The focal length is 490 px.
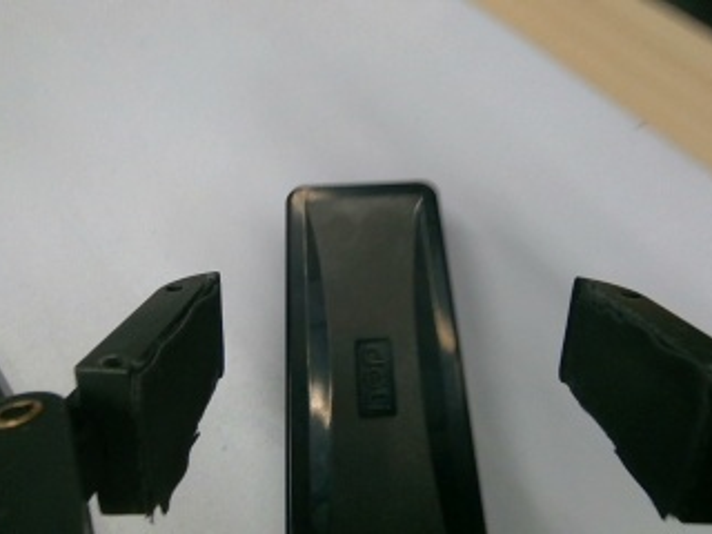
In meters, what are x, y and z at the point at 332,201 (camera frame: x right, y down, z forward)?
(-0.007, -0.021, 0.153)

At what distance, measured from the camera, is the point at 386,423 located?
126 mm

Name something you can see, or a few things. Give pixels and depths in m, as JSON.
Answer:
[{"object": "black eraser", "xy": [379, 368], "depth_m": 0.132}]

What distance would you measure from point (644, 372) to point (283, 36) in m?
0.208

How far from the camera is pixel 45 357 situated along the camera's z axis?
161mm

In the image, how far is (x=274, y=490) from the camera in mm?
145

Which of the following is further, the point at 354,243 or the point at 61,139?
the point at 61,139

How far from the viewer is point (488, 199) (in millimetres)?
189

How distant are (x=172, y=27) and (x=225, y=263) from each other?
13.0cm

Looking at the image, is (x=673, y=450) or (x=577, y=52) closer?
(x=673, y=450)

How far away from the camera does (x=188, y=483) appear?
14.5 cm

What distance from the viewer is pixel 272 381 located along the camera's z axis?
15.9 centimetres

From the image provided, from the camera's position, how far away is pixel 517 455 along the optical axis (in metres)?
0.151

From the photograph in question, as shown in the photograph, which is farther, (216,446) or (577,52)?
(577,52)

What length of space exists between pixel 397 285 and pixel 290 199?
0.044m

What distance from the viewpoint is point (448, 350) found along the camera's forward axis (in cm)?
13.4

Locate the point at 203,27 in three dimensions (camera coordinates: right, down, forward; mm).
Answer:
(-72, -113, 226)

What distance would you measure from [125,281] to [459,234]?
0.406 ft
